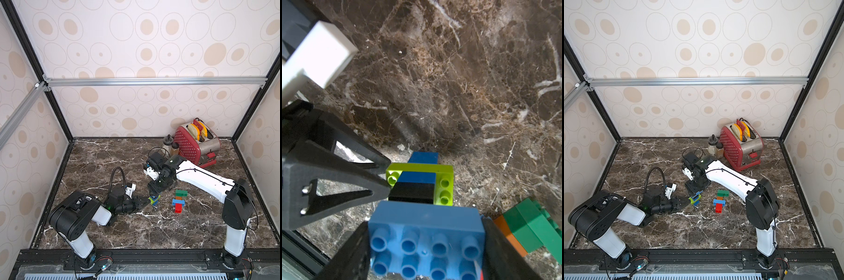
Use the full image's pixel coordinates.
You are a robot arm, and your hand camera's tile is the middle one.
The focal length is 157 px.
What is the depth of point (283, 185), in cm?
10.5
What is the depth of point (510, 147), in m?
0.189
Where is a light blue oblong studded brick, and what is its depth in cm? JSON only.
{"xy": [426, 233], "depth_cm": 8.5}
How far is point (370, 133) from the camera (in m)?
0.204
